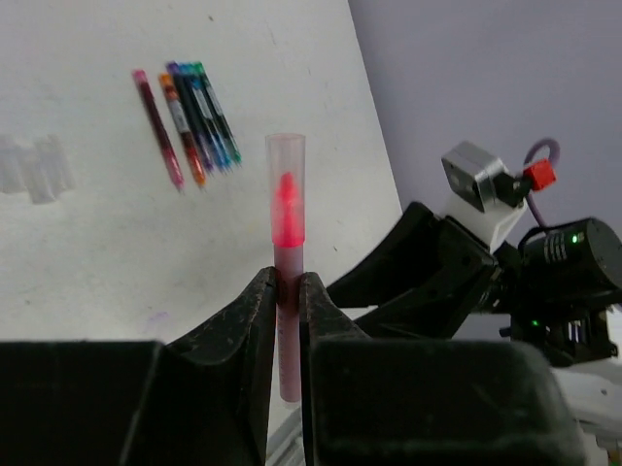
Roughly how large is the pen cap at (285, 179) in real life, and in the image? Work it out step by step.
True size ≈ 4.0 cm
Edge pixels: (285, 134), (285, 247)
Size in pixels = 247 − 134 = 113 px
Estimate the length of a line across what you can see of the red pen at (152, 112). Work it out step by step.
True size ≈ 11.8 cm
Edge pixels: (137, 70), (181, 189)
Size in pixels = √((181 − 137)² + (189 − 70)²) = 127 px
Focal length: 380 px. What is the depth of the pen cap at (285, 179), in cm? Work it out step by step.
Distance from the camera = focal length × true size ÷ size in pixels = 380 × 4.0 ÷ 113 = 13.5 cm
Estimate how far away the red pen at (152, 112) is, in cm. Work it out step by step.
Distance from the camera = focal length × true size ÷ size in pixels = 380 × 11.8 ÷ 127 = 35.3 cm
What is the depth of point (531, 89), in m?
0.65
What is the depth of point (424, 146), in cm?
77.4
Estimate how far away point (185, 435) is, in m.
0.04
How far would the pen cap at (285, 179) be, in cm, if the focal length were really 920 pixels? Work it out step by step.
Distance from the camera = focal length × true size ÷ size in pixels = 920 × 4.0 ÷ 113 = 32.6 cm
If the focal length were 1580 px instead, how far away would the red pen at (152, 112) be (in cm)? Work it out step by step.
Distance from the camera = focal length × true size ÷ size in pixels = 1580 × 11.8 ÷ 127 = 146.8 cm
